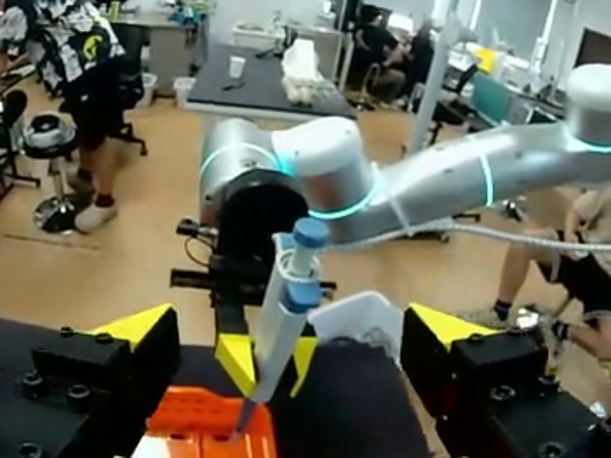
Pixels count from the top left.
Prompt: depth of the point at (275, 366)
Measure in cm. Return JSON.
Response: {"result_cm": 22.4}

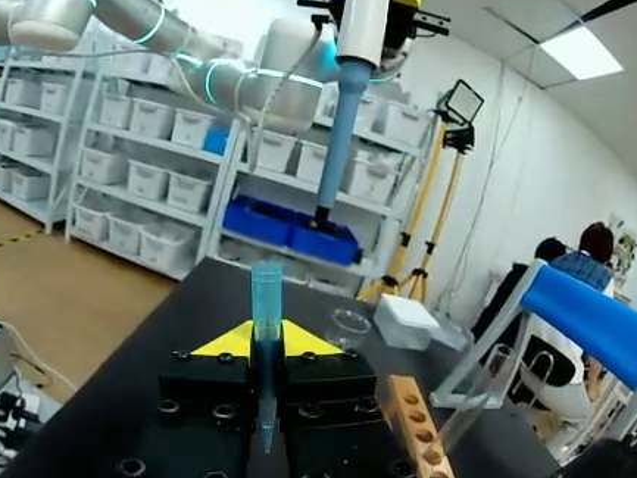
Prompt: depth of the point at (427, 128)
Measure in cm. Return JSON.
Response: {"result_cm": 184.1}

